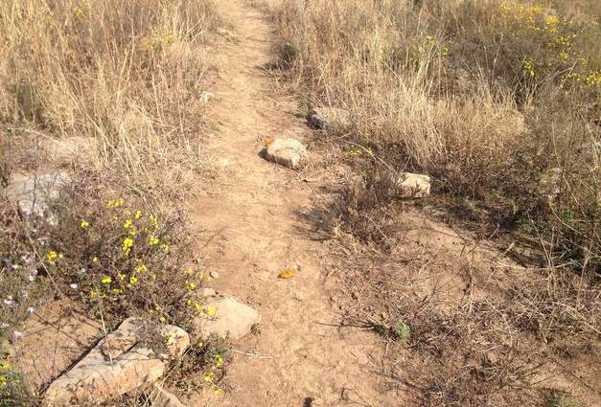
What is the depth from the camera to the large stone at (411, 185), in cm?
420.3
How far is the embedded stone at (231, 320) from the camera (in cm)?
302.0
